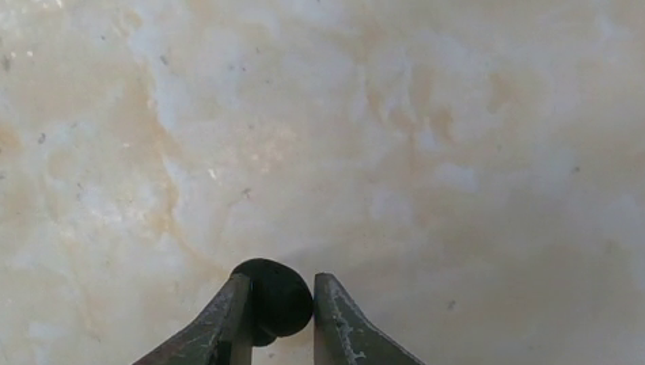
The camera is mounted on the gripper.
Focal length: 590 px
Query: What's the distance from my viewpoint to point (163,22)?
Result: Approximately 0.184 metres
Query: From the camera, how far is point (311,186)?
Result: Approximately 0.180 metres
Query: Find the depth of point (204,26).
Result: Approximately 0.183 metres
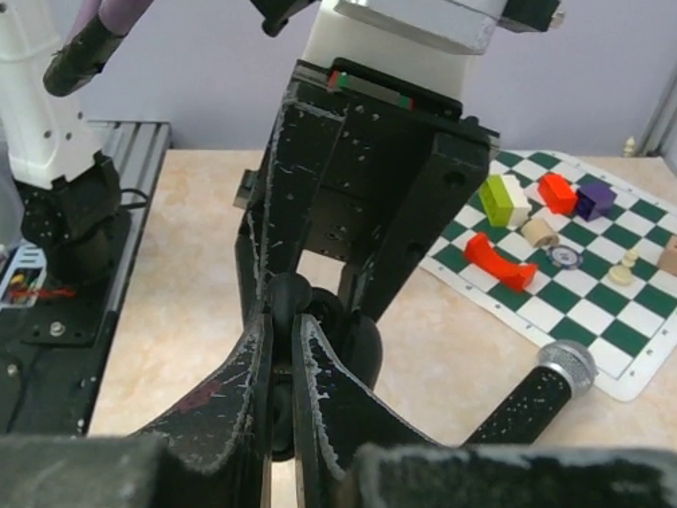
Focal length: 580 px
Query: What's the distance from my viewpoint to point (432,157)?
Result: Approximately 0.194 metres
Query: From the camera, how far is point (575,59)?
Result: Approximately 0.814 metres
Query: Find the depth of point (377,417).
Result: Approximately 0.085 metres
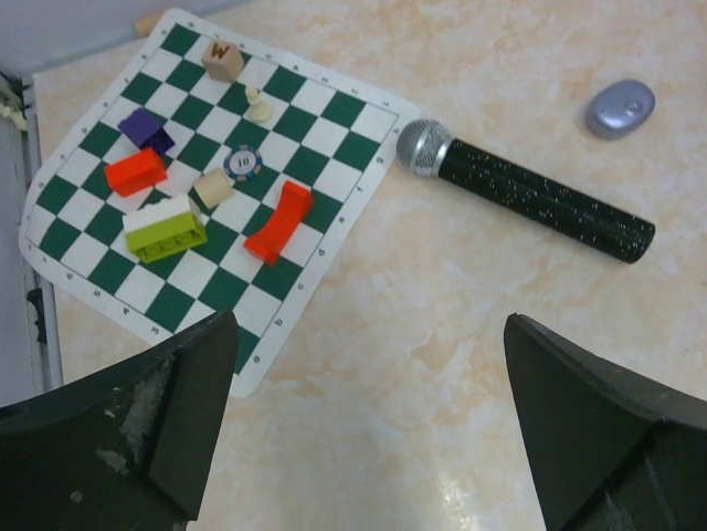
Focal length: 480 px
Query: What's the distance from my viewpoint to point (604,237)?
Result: Approximately 0.387 metres
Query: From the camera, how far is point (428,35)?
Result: Approximately 0.519 metres
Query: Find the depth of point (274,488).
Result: Approximately 0.385 metres
